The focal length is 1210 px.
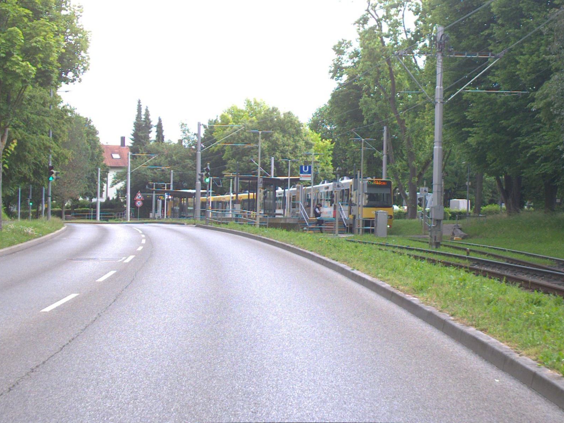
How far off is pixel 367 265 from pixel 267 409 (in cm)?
1481

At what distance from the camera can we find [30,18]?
35495 millimetres

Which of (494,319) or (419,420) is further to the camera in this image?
(494,319)

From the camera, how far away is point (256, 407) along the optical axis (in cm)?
854

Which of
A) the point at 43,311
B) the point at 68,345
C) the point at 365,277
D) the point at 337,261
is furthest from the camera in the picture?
the point at 337,261

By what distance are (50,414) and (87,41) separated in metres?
31.4

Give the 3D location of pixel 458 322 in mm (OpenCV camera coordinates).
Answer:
(1922, 1203, 13126)

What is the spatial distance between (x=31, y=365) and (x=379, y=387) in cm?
326

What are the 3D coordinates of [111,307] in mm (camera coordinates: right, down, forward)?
(-2309, 1292, 16436)

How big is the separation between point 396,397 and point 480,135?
5756 cm

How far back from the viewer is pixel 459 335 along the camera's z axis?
12868mm

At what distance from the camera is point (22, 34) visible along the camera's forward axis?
34.2 m

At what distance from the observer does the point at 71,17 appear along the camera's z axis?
38.1 meters

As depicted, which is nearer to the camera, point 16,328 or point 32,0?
point 16,328

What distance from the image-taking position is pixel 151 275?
23205 mm

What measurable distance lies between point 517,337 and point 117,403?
4.31 meters

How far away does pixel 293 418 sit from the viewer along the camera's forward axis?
322 inches

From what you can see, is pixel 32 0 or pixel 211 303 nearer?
pixel 211 303

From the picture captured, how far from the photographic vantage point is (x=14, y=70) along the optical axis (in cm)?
3641

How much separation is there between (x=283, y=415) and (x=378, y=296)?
965 centimetres

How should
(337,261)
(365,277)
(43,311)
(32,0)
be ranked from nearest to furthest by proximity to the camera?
1. (43,311)
2. (365,277)
3. (337,261)
4. (32,0)

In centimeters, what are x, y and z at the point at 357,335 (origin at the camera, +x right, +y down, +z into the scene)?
(82, 133, 1304)

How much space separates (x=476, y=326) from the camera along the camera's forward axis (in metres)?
12.6
